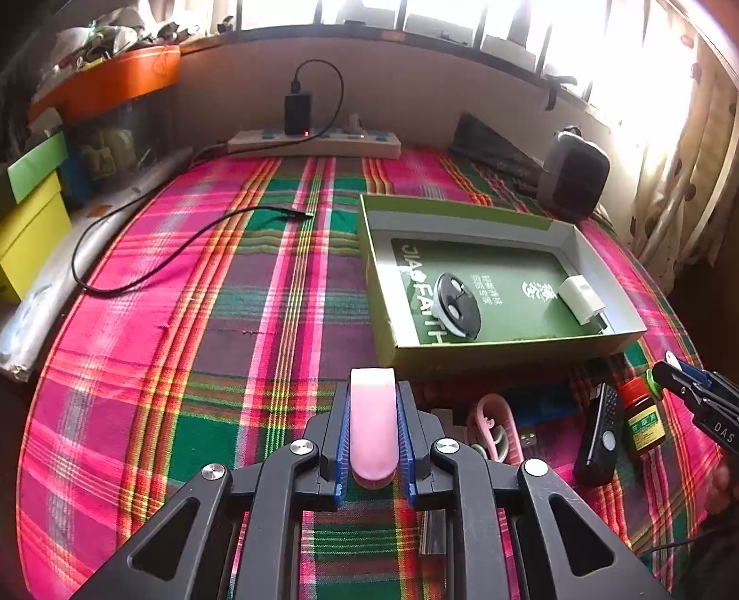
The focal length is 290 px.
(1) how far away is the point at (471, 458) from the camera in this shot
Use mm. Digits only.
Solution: 68
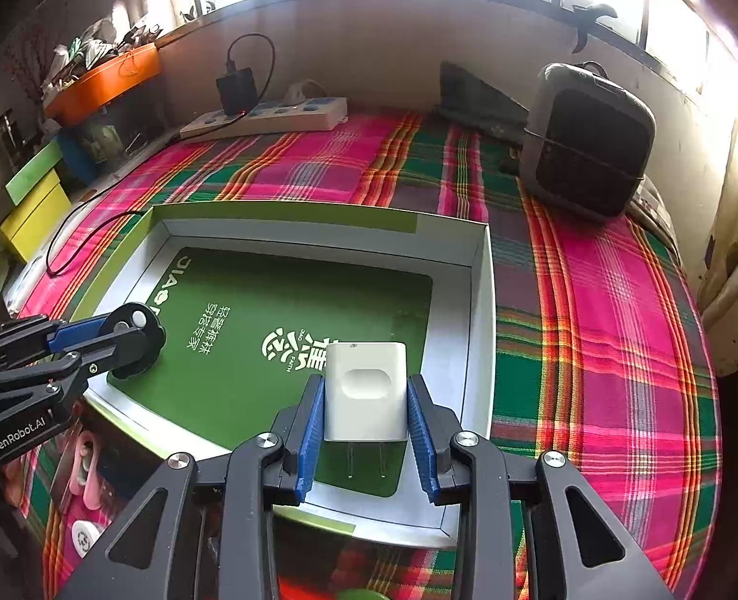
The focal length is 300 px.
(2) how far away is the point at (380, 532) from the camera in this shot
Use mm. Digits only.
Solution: 72
